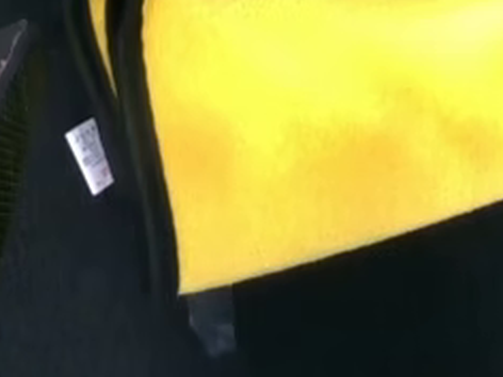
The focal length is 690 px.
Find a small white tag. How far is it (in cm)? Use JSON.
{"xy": [90, 156], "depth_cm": 24.3}
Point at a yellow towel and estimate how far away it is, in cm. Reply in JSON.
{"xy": [406, 45], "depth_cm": 23.8}
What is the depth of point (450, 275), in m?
0.260
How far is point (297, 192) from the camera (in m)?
0.231
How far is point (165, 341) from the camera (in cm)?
24.5
